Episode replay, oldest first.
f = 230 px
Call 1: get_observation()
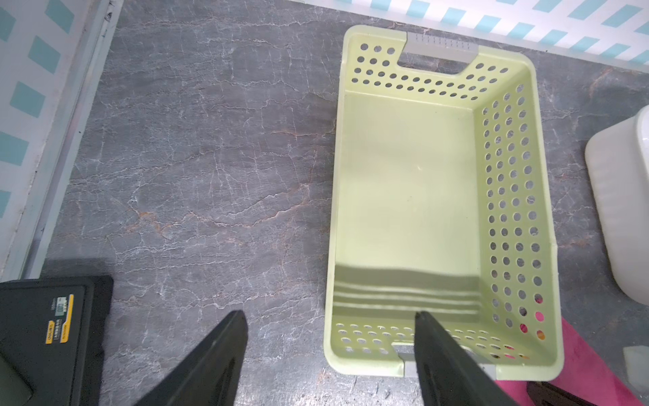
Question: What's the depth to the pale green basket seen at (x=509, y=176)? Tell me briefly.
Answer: The depth is 25.8 cm.

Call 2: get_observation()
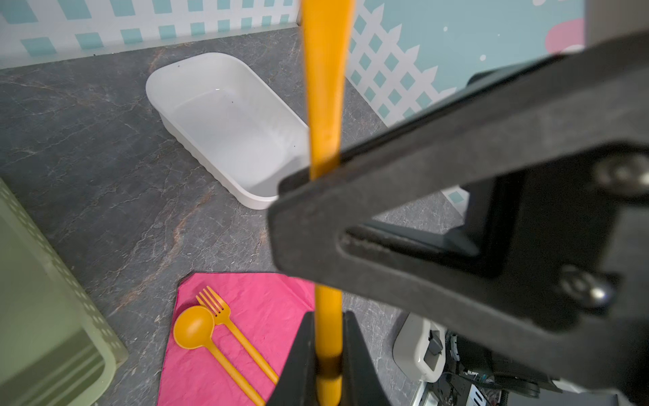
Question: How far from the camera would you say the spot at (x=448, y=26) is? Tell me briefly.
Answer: Roughly 45.9 cm from the viewpoint.

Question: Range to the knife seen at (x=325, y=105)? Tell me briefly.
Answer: About 4.8 cm from the camera.

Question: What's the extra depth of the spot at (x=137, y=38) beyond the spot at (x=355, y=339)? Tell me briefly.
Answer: 34.1 cm, approximately.

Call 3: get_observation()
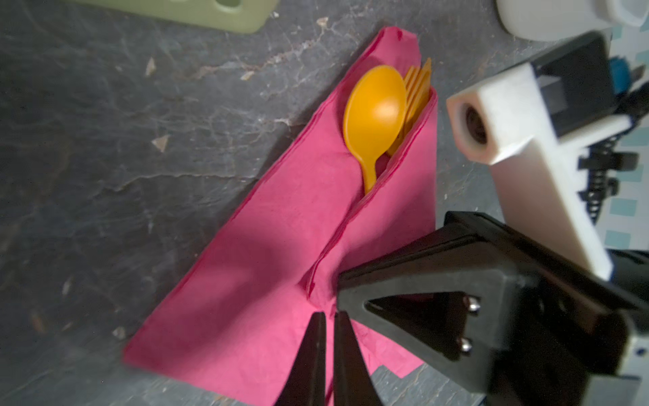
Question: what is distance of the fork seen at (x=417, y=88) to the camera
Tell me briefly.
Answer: About 13.5 cm from the camera.

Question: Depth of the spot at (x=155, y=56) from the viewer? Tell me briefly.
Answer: Approximately 8.1 cm.

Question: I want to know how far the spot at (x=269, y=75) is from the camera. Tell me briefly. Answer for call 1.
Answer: The camera is 30.2 cm from the spot at (x=269, y=75).

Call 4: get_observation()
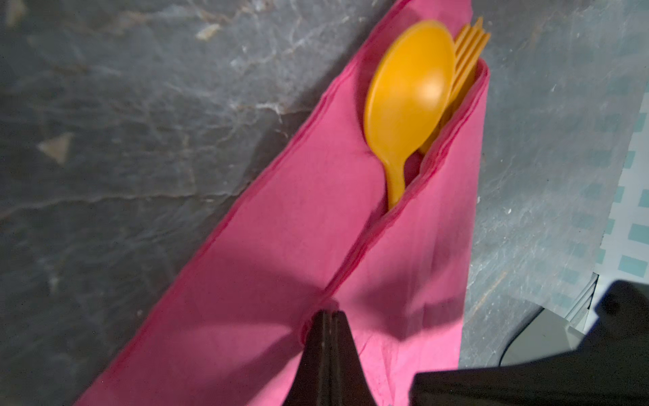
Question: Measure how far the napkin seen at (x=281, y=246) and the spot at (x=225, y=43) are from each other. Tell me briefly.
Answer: I get 5.8 cm.

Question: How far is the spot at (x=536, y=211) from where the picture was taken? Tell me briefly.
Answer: 20.7 cm.

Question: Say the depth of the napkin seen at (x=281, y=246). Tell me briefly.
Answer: Looks like 7.7 cm.

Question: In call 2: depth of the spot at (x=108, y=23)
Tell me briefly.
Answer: It's 37.3 cm away.

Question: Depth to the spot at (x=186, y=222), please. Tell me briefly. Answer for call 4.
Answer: The depth is 6.5 cm.

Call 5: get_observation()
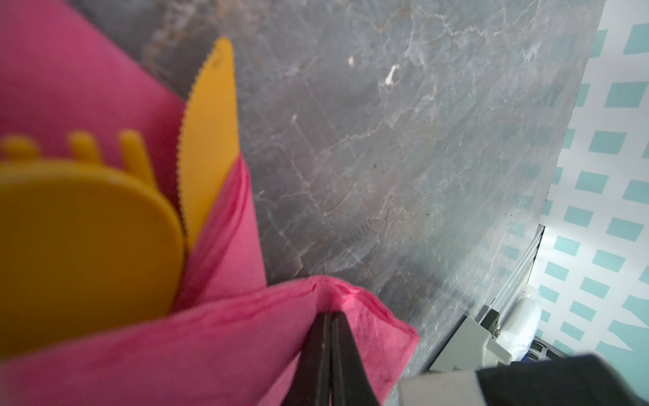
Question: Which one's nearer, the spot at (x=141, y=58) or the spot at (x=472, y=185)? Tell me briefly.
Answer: the spot at (x=141, y=58)

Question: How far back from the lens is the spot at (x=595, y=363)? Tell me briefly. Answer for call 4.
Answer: I'd say 6.8 cm.

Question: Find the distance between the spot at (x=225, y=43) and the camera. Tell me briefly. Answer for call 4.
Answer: The spot at (x=225, y=43) sits about 6.1 cm away.

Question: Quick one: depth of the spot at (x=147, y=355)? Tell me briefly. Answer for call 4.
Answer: Maybe 6.3 cm.

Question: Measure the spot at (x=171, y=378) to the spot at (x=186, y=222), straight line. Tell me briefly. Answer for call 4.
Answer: About 4.4 cm.

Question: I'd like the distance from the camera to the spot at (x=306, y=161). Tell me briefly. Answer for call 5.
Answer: I'd estimate 7.1 cm.

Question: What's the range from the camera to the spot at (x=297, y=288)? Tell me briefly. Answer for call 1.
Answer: The spot at (x=297, y=288) sits about 25.9 cm away.

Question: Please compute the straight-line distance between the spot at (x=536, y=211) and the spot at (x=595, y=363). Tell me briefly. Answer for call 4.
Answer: Looks like 18.0 cm.

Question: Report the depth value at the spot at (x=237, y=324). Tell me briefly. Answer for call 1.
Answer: Estimated at 8.7 cm.

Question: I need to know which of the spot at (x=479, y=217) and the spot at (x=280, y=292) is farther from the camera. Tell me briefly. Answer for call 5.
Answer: The spot at (x=479, y=217).

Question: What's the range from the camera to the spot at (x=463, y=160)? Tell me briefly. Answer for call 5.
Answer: 13.9 cm from the camera.

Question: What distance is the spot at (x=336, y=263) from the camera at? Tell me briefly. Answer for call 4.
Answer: It's about 9.1 cm away.

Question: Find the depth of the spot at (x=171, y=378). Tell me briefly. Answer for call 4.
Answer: 6.7 cm.

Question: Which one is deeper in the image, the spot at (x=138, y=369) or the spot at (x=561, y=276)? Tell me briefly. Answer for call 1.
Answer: The spot at (x=561, y=276) is the more distant one.

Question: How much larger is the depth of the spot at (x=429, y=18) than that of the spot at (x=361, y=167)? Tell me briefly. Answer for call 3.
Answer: 2.2 cm more distance.

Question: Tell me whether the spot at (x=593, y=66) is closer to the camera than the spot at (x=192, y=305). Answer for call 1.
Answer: No.

